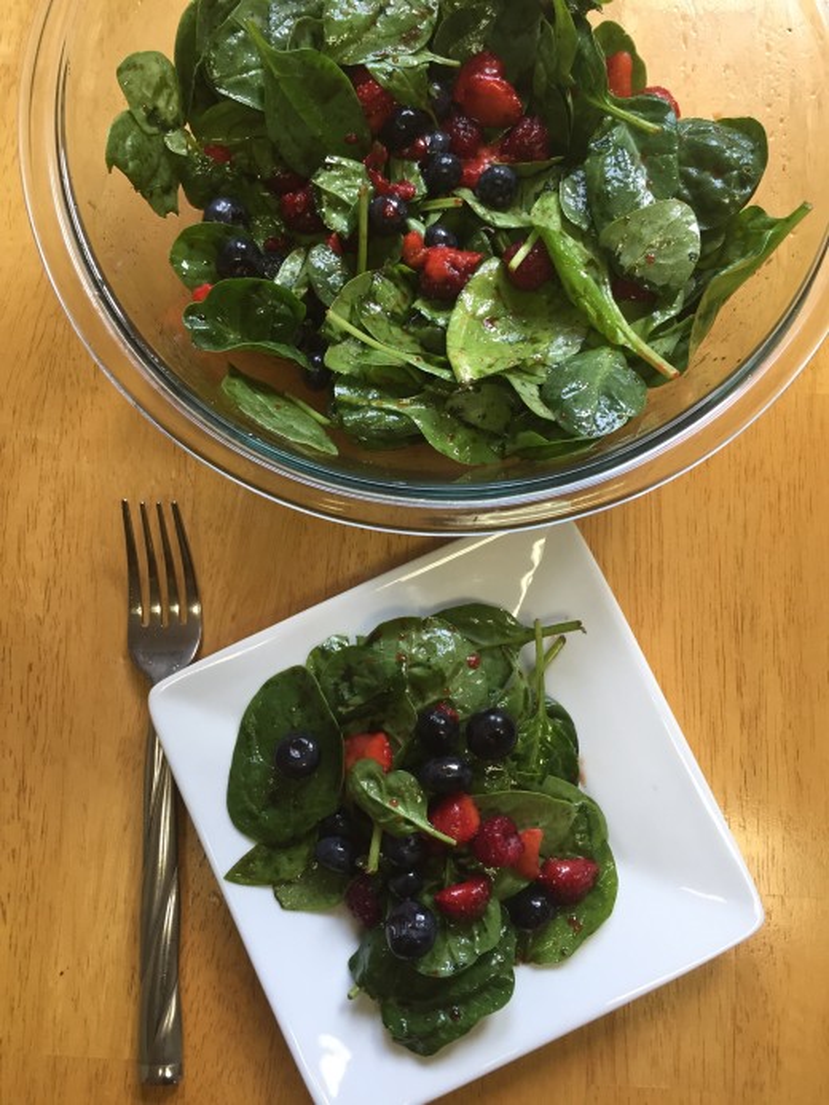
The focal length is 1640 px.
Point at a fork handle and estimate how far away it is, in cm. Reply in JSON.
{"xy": [158, 927], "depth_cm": 54.3}
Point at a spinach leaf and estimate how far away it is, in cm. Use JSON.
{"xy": [589, 283], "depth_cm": 49.0}
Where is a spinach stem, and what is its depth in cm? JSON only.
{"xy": [362, 230], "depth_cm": 49.4}
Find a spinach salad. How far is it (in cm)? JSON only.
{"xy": [428, 810], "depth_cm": 52.8}
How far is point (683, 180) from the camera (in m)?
0.509
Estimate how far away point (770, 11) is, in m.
0.525
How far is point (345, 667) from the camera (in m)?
0.531
